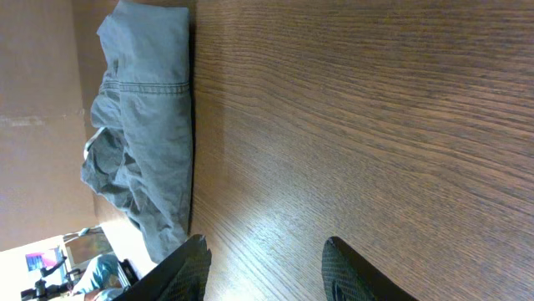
**Question:** Which way must you shift to be aligned with the cloth at column 138, row 119: left or right?
**Answer:** left

**Question:** Would moving the gripper 10 centimeters in its pointing direction leave it still before the cloth at column 138, row 119? Reply YES or NO.
**Answer:** YES.

